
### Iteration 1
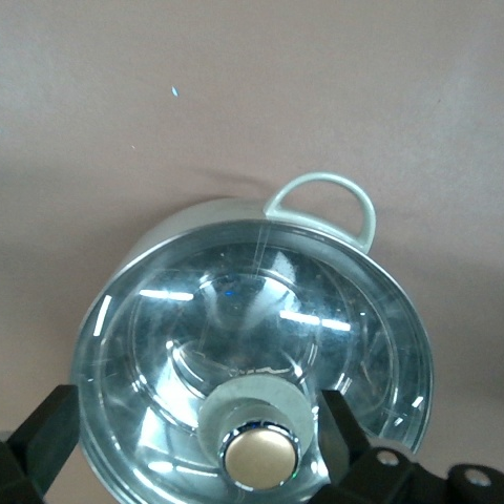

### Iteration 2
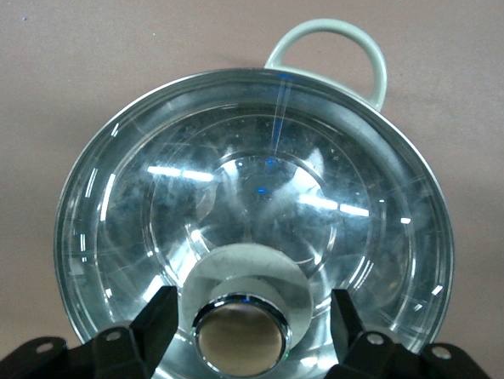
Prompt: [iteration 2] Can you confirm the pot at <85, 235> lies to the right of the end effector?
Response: no

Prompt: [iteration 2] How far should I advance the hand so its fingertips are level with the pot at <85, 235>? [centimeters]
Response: Looking down the gripper's axis, the fingertips are behind the pot at <85, 235> by 4.0 centimeters.

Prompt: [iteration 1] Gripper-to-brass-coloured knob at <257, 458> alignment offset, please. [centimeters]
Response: The in-plane displacement between the gripper axis and the brass-coloured knob at <257, 458> amounts to 2.7 centimeters to the right and 4.6 centimeters down.

